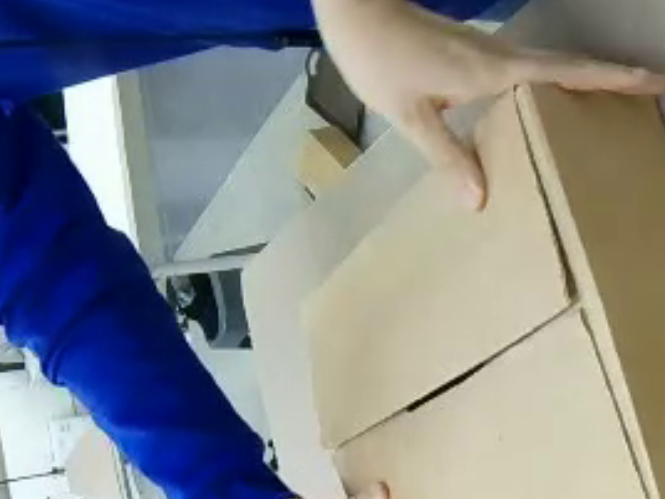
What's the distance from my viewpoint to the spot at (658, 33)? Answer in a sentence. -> The spot at (658, 33) sits about 496 mm away.
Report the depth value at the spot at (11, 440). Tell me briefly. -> 5532 mm from the camera.
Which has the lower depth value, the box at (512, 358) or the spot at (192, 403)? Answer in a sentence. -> I'd say the box at (512, 358).
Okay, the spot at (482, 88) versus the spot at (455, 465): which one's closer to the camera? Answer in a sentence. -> The spot at (482, 88) is the nearer one.
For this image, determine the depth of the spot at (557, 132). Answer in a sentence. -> I'd say 450 mm.
